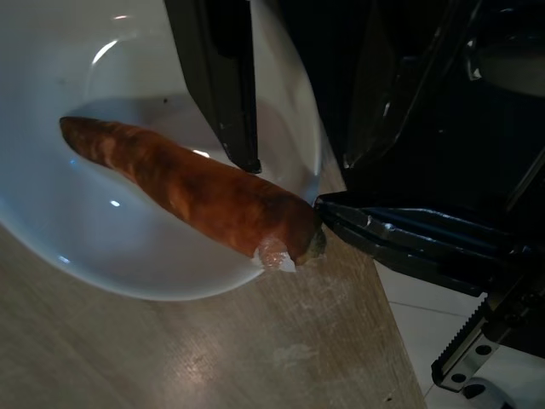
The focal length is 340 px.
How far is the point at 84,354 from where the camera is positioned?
0.946 ft

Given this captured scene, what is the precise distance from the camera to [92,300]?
25.5 cm

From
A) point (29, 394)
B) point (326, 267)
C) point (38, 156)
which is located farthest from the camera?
point (29, 394)

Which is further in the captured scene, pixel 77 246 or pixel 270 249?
pixel 77 246

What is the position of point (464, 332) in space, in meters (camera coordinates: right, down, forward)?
(0.074, 0.047, 0.131)

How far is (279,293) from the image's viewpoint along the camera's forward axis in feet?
0.782

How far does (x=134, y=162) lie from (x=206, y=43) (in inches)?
3.68

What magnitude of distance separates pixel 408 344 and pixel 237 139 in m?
0.229

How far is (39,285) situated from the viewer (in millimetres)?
252

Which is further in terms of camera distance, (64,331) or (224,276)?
(64,331)

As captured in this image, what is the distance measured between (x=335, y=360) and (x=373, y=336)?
0.129 feet

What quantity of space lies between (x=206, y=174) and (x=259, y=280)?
12.7 centimetres

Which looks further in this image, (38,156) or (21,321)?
(21,321)

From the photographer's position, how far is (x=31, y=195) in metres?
0.148

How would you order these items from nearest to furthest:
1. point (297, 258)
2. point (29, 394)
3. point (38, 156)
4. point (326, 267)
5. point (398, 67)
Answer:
point (398, 67)
point (297, 258)
point (38, 156)
point (326, 267)
point (29, 394)

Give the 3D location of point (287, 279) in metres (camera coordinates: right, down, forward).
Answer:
(0.009, 0.047, 0.232)

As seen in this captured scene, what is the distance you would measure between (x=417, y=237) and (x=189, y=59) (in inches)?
3.44

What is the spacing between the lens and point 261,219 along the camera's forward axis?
113 millimetres

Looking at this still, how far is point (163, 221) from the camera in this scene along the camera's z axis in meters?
0.182

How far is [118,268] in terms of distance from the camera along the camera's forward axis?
0.168 m

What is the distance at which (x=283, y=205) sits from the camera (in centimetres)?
11.2

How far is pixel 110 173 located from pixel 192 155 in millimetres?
64

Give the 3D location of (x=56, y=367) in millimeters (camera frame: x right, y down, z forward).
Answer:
(-195, 141, 301)
